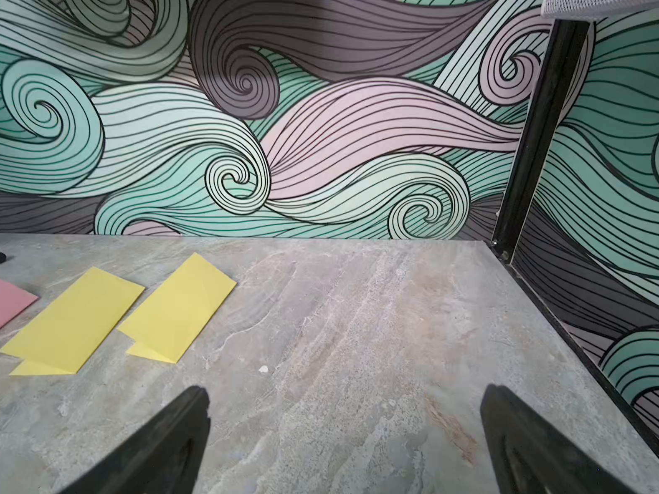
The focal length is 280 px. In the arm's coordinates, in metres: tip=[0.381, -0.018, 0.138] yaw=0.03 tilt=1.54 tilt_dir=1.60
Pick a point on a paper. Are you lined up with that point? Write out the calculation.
Paper: at (61, 338)
Going straight down, the gripper lands: below the image
Offset right in the image ≈ -0.303 m
Offset up in the image ≈ 0.159 m
Image right, in the arm's axes = (cos(yaw), sin(yaw)) = (cos(0.03), sin(0.03)) = (1.000, 0.030)
Image up, in the arm's axes = (-sin(yaw), cos(yaw)) = (-0.030, 1.000)
Move = offset right * image right + offset up * image up = -0.303 * (1.000, 0.030) + 0.159 * (-0.030, 1.000) = (-0.308, 0.150) m
Target = tip + move = (0.381, -0.018) + (-0.308, 0.150) = (0.073, 0.132) m
Distance to move = sqrt((-0.308)^2 + 0.150^2) = 0.343 m
Lined up (within 0.02 m)? 0.343 >= 0.02, so no
